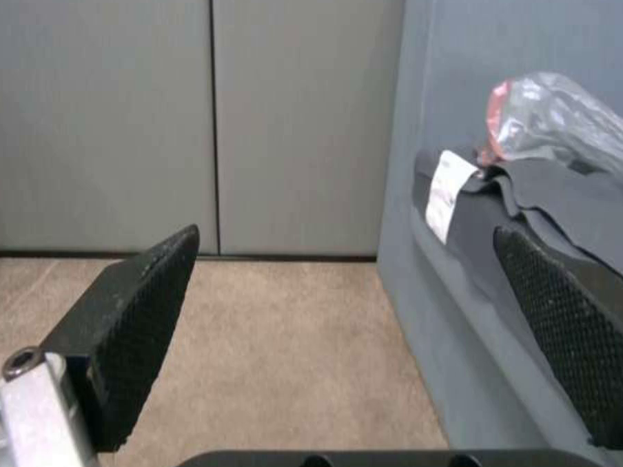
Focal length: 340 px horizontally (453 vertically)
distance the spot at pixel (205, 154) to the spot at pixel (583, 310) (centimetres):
81
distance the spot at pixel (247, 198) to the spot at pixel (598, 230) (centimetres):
71
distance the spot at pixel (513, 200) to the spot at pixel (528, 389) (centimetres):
15
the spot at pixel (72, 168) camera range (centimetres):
77
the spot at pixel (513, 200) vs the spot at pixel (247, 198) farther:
spot at pixel (247, 198)
